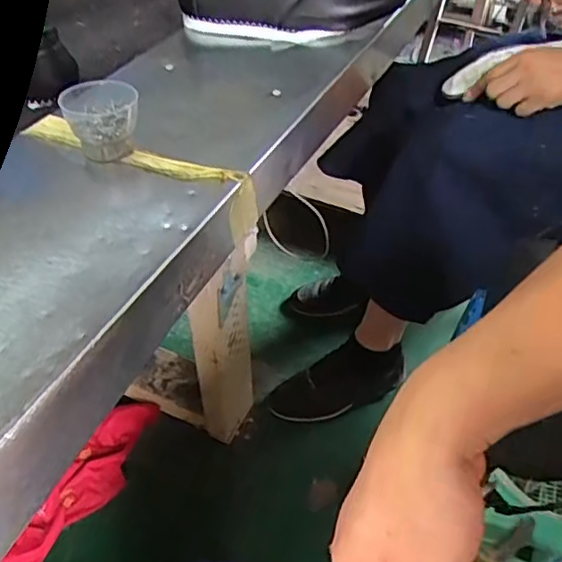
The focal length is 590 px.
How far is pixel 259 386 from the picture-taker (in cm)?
117.7

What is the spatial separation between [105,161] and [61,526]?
2.377 ft

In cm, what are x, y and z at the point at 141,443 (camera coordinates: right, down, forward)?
(-25.0, 29.2, 106.2)

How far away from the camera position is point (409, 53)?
7.284 feet

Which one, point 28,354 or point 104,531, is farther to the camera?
point 104,531

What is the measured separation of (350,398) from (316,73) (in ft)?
2.091

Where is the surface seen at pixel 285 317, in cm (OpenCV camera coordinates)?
(0.9, 8.0, 131.6)

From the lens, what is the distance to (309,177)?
143.1cm

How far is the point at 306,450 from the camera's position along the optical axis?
1125 millimetres

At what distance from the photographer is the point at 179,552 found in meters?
1.000

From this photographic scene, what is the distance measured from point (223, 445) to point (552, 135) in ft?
2.461

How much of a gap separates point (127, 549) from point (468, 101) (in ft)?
2.904

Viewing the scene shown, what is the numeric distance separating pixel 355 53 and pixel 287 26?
0.095m

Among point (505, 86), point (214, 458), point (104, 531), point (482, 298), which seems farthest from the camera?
point (214, 458)

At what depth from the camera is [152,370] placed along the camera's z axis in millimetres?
1107

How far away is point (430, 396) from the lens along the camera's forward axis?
279 mm

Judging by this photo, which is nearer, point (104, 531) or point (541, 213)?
point (541, 213)

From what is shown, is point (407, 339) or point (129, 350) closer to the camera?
point (129, 350)

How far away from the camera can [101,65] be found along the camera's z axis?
764 millimetres

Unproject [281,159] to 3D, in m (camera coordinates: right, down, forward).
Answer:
(0.001, -0.231, 1.125)

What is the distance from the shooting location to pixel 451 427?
274 millimetres

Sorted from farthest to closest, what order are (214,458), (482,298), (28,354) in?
(214,458)
(482,298)
(28,354)

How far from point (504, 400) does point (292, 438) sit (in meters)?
0.882
